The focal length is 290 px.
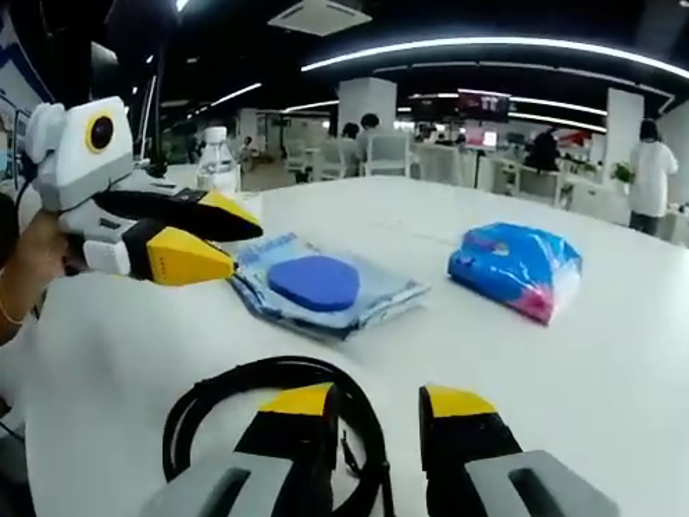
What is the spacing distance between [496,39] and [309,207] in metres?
3.903

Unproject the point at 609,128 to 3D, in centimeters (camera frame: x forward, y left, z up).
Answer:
(282.8, -400.1, 202.9)

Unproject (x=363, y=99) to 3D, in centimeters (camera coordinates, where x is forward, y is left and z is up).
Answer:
(435.5, -26.2, 260.7)

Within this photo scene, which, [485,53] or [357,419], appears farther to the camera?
[485,53]

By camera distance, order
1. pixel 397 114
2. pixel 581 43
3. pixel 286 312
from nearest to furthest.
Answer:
pixel 286 312 → pixel 581 43 → pixel 397 114

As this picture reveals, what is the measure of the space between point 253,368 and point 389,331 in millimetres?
118

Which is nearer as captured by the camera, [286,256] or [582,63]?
[286,256]

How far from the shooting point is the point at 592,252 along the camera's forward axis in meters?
0.417

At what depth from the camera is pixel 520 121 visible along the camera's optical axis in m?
4.008

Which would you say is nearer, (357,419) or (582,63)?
(357,419)

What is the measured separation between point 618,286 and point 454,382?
0.337m

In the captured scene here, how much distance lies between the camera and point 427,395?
0.098m

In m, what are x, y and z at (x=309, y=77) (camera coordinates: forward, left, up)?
(4.618, 0.709, 3.267)

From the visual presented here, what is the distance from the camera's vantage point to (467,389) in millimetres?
176

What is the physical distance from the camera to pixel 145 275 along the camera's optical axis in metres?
0.139

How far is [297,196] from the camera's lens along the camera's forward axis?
80.3 centimetres

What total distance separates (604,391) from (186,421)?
293mm

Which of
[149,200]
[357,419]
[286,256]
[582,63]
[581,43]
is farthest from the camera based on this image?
[582,63]

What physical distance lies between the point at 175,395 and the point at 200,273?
0.100 metres

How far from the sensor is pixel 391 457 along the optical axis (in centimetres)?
13.3

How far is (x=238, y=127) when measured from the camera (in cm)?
489.2

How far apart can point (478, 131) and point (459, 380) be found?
3.388 meters

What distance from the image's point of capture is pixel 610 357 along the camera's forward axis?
17.3 centimetres
